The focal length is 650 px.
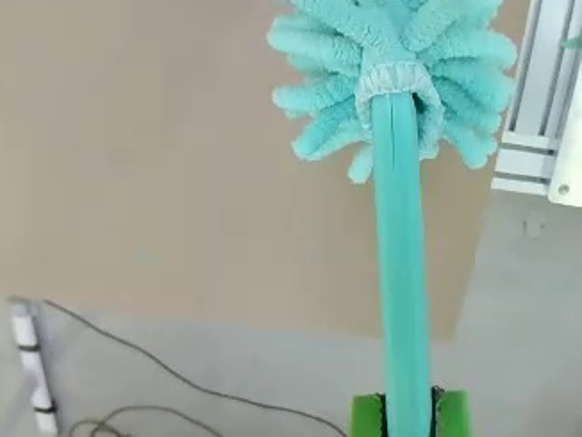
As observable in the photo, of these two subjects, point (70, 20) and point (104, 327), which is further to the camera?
point (104, 327)

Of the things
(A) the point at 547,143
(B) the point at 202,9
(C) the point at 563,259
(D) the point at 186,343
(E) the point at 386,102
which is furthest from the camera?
(D) the point at 186,343

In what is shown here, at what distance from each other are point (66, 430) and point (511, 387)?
4.254 feet

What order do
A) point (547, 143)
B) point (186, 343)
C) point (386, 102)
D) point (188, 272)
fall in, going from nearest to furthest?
1. point (386, 102)
2. point (188, 272)
3. point (547, 143)
4. point (186, 343)

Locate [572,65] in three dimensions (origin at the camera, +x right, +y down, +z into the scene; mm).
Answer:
(247, -140, 529)

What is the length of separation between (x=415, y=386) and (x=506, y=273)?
140.9 centimetres

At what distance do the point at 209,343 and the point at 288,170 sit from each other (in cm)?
124.4

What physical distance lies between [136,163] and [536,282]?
48.19 inches

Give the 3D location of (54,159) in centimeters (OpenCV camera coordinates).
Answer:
(-17.7, -4.4, 46.2)

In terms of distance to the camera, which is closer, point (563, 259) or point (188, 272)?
point (188, 272)

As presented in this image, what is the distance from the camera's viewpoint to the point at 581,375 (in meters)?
1.558

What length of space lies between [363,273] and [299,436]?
136.8 cm

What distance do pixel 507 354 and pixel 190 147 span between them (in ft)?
4.317

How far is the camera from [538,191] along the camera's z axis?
0.587 metres

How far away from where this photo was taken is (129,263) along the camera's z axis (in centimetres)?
49.7

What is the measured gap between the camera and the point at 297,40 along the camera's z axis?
0.477ft

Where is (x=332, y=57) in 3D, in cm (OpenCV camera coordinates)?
(0.9, -3.6, 14.2)

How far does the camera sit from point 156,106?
0.439m

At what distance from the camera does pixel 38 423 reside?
1792 millimetres

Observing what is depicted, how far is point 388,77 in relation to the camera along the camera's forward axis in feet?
0.430

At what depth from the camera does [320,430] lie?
1.719 metres

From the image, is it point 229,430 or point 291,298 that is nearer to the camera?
point 291,298

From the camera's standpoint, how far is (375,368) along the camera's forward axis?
1.607 meters
